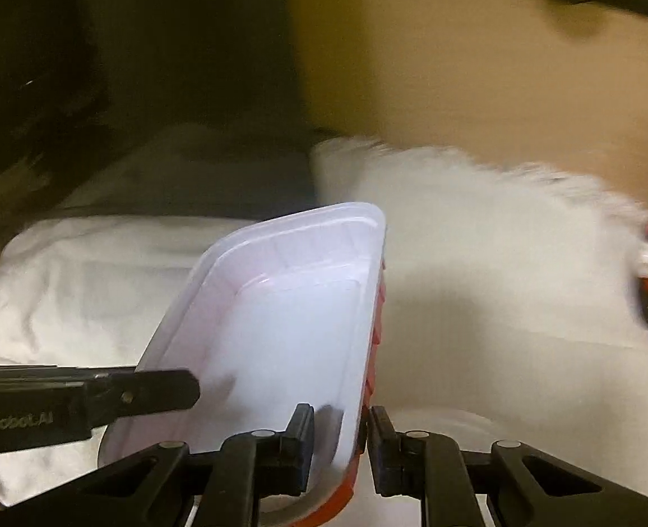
Query: Distance of the surface at [582, 35] from camera < 10 cm? Reply YES or NO.
Result: NO.
Query: Need depth of the surface at [158, 282] from the camera.
Result: ~43.7 cm.
Query: Can you measure the surface at [390, 463] to the surface at [158, 282]?
Result: ~40.2 cm.
Query: Let me know the depth of the surface at [400, 476].
Result: ~8.6 cm.
Query: How far is the surface at [496, 426] located from the surface at [582, 35]?
Result: ~39.7 cm.
Query: Which is farther out, the surface at [447, 73] or the surface at [390, 463]?
Result: The surface at [447, 73].
